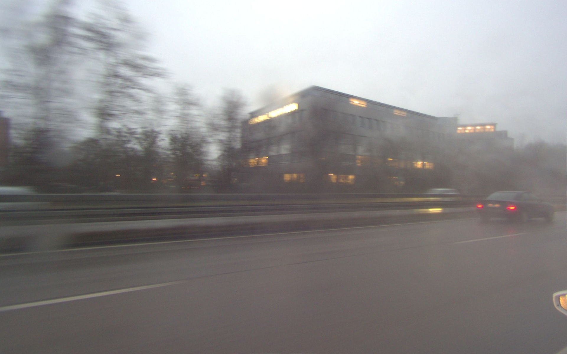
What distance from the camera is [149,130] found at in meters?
31.6

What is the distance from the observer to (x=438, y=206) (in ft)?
42.2

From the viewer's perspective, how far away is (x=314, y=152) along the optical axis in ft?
115

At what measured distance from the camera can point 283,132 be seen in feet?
107

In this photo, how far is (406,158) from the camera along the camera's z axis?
4639 centimetres

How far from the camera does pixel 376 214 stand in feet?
46.3

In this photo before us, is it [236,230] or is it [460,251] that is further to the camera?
[236,230]

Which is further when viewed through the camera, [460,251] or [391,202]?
[391,202]

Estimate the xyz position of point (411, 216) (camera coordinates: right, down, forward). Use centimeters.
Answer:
(584, 167, 1346)

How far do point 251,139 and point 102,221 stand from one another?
26.2 metres

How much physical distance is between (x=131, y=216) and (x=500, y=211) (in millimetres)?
13387

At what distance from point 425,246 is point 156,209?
7.37 meters

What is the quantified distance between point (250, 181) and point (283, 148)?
1373 inches

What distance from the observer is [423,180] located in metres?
46.0

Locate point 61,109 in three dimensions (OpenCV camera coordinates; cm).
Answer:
(-2129, -642, 2765)

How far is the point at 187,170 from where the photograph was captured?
2614cm

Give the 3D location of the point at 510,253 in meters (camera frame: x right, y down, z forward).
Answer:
(4.94, 1.57, 6.40)

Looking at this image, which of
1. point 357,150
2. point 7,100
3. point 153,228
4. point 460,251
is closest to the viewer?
point 460,251

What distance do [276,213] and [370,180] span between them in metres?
32.0

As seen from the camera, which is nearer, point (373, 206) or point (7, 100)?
point (373, 206)

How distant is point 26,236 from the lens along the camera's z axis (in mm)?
7394

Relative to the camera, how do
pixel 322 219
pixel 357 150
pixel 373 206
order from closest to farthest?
pixel 322 219 < pixel 373 206 < pixel 357 150

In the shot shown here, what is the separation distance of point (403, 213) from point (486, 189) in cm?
360
